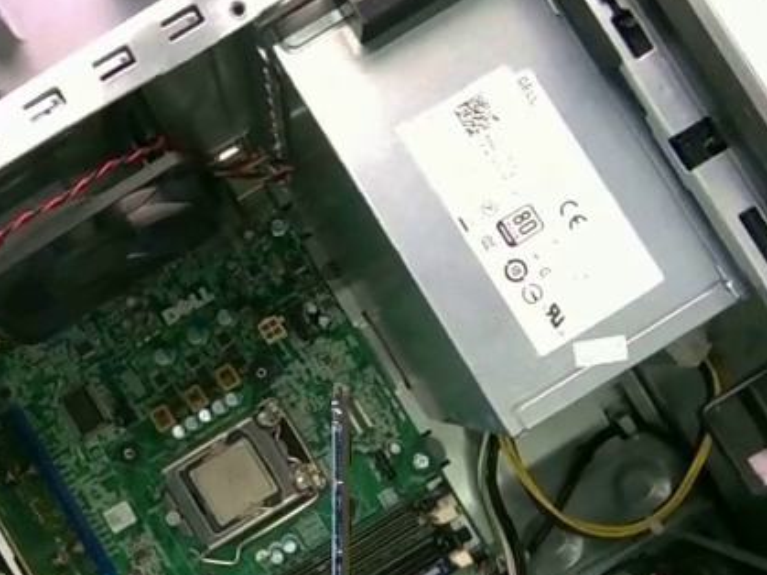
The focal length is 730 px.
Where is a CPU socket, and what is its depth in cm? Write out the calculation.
Pixel: (251, 477)
Endpoints: (185, 520), (302, 442)
Span in the image = √((302 - 185)² + (520 - 442)²) = 141 px
Actual span ≈ 6.7 cm
Distance from the camera = focal length · actual span / span in the image = 730 · 6.7 / 141 = 34.7 cm
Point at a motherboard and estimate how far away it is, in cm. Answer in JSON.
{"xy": [105, 495], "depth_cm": 35.0}
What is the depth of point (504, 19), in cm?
21.1
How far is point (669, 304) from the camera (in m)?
0.21
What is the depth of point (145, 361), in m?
0.35
